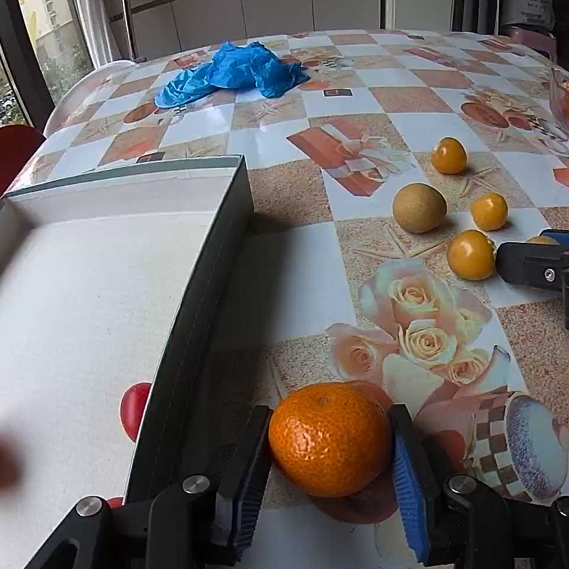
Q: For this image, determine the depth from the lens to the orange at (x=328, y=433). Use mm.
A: 95 mm
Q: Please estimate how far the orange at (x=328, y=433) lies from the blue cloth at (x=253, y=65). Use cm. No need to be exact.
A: 33 cm
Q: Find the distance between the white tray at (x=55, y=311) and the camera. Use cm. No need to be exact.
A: 16 cm
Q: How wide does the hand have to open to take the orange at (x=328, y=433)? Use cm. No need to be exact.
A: 3 cm
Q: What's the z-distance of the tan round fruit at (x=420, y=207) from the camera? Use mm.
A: 164 mm
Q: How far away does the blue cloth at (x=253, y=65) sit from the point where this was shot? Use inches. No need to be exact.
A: 11 in
